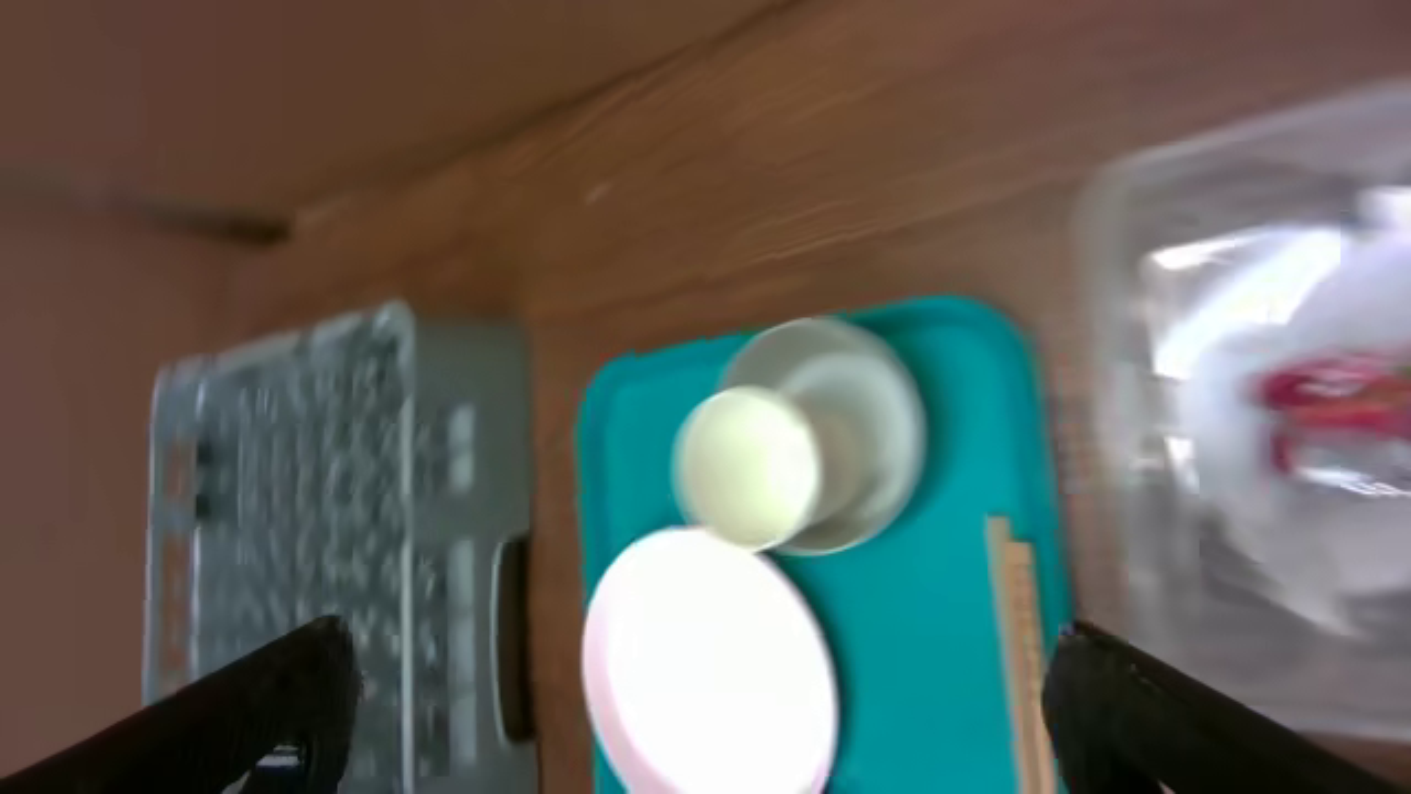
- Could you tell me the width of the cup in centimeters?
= 9.2
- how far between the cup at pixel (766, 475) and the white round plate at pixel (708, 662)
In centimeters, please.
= 17.2
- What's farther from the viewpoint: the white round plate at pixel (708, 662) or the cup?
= white round plate
